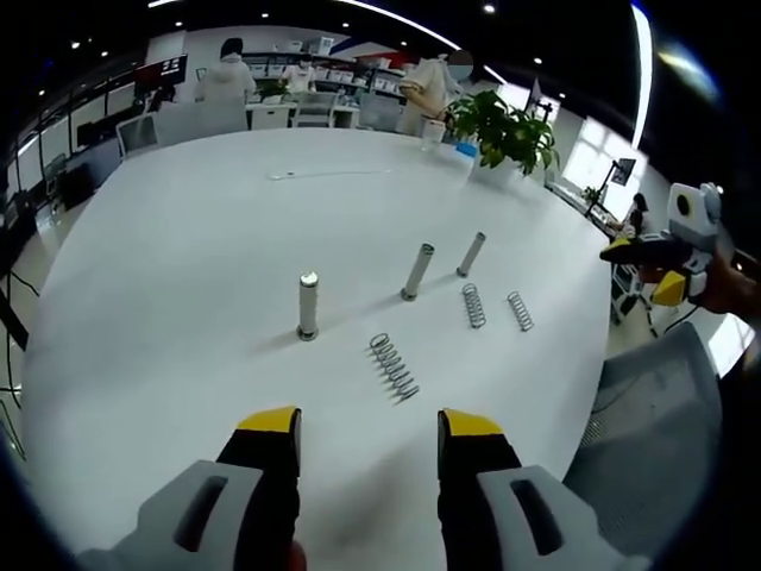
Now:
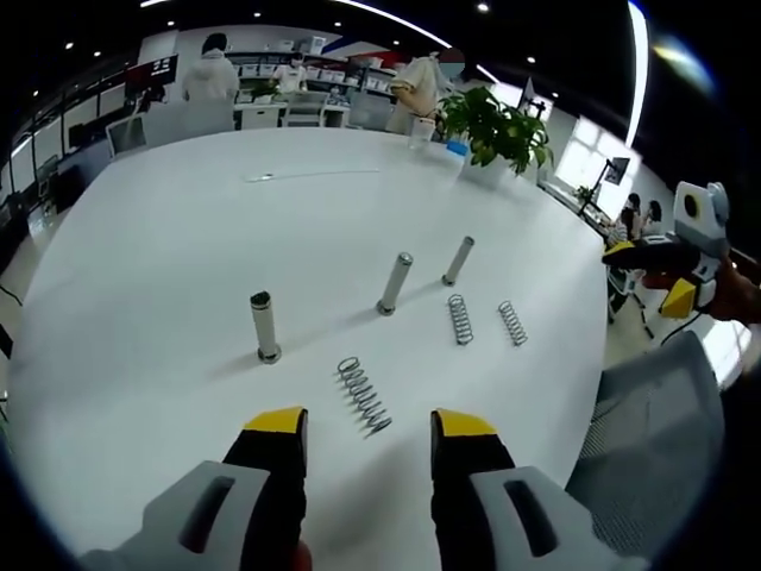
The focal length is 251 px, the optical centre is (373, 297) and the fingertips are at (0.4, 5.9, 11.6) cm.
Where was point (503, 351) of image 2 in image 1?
[512, 336]
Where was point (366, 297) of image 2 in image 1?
[389, 286]
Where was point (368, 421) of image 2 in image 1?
[397, 390]
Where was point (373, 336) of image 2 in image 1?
[398, 319]
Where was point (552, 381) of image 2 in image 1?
[556, 366]
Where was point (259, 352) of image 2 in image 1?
[299, 330]
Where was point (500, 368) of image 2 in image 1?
[508, 352]
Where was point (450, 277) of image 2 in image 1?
[463, 269]
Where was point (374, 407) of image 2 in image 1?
[403, 377]
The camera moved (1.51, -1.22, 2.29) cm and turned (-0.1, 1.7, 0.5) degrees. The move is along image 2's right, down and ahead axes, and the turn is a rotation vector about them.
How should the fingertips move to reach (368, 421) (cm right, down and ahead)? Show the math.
Same point in image 1: (397, 390)
Lens distortion: too large to triangulate
Depth: about 14.7 cm
Right of the camera: about -0.3 cm
Down from the camera: about 8.0 cm
Offset = (right, down, depth) - fingertips = (-0.3, 8.0, 14.7) - (0.4, 5.9, 11.6) = (-0.7, 2.1, 3.1) cm
Would the fingertips close on that exact spot? no
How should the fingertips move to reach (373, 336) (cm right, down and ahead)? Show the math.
Same point in image 1: (398, 319)
Lens distortion: small
Without the rotation = (398, 319) rotated by (0.1, -1.7, -0.5) degrees = (391, 318)
Parallax in x = 391 - 373 = 18 px
Pixels from centre = 391 - 373 = 18 px
Depth = (focal length * move right - pixels from centre * move ahead) / parallax = (251 * 1.51 - 18 * 2.29) / 18 = (379.01 - 41.22) / 18 = 337.79 / 18 = 18.8 cm
Right of the camera = (x - centre x) * depth / focal length = (373 - 373) * 18.8 / 251 = 0.0 cm
Down from the camera = (y - centre y) * depth / focal length = (336 - 297) * 18.8 / 251 = 2.9 cm
Offset = (right, down, depth) - fingertips = (0.0, 2.9, 18.8) - (0.4, 5.9, 11.6) = (-0.4, -3.0, 7.2) cm
Would the fingertips close on that exact spot? no
